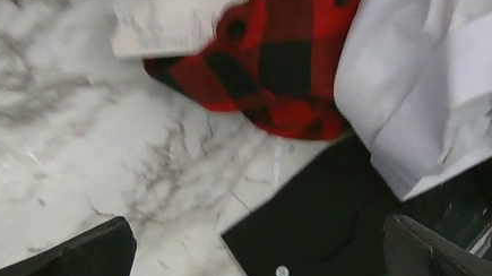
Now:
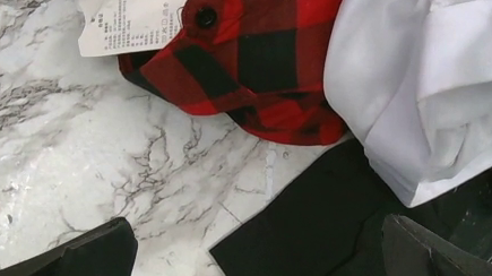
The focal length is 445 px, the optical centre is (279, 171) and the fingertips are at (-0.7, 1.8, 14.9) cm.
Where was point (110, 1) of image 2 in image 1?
[141, 5]
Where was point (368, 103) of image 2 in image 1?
[373, 106]
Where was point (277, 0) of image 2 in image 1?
[298, 14]
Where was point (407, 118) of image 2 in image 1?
[416, 120]
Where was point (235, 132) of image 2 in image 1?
[246, 127]
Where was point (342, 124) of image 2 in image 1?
[343, 123]
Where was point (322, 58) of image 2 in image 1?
[334, 65]
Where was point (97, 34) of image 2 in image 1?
[130, 35]
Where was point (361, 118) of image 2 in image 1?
[367, 119]
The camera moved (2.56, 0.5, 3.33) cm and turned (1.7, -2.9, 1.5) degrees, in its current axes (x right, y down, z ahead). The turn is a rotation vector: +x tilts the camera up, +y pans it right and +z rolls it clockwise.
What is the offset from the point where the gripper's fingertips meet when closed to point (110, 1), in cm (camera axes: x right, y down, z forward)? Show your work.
Same point in image 1: (141, 5)
Lens distortion: small
Corrected for the turn = (141, 5) rotated by (-1.7, 2.9, -1.5) degrees = (163, 25)
Disparity in x = 163 - 110 = 53 px
Pixels from centre = 163 - 279 = -116 px
Depth = (focal length * move right - pixels from centre * move ahead) / disparity = (445 * 2.56 - (-116) * 3.33) / 53 = (1139.2 - (-386.28)) / 53 = 1525.48 / 53 = 28.8 cm
Right of the camera = (x - centre x) * depth / focal length = (110 - 279) * 28.8 / 445 = -10.9 cm
Down from the camera = (y - centre y) * depth / focal length = (1 - 171) * 28.8 / 445 = -11.0 cm
From the fingertips = (right, down, depth) - fingertips = (-10.9, -11.0, 28.8) - (-0.7, 1.8, 14.9) = (-10.2, -12.8, 13.9) cm
Would the fingertips close on that exact spot? no
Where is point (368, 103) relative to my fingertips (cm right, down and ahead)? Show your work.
Same point in image 1: (373, 106)
Lens distortion: small
Corrected for the turn = (373, 106) rotated by (-1.7, 2.9, -1.5) degrees = (395, 116)
Disparity in x = 395 - 368 = 27 px
Pixels from centre = 395 - 279 = 116 px
Depth = (focal length * move right - pixels from centre * move ahead) / disparity = (445 * 2.56 - 116 * 3.33) / 27 = (1139.2 - 386.28) / 27 = 752.92 / 27 = 27.9 cm
Right of the camera = (x - centre x) * depth / focal length = (368 - 279) * 27.9 / 445 = 5.6 cm
Down from the camera = (y - centre y) * depth / focal length = (103 - 171) * 27.9 / 445 = -4.3 cm
From the fingertips = (right, down, depth) - fingertips = (5.6, -4.3, 27.9) - (-0.7, 1.8, 14.9) = (6.3, -6.1, 13.0) cm
Would the fingertips close on that exact spot? no
